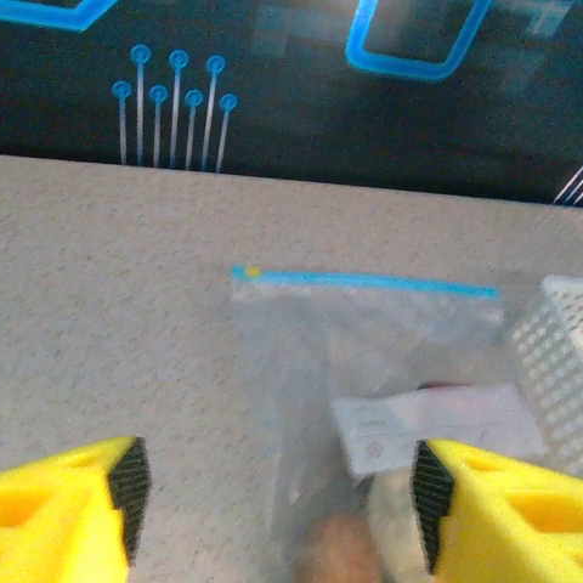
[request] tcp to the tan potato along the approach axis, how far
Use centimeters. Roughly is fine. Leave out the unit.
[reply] 13
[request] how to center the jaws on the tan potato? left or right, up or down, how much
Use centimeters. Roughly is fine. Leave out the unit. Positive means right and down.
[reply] 4, 22
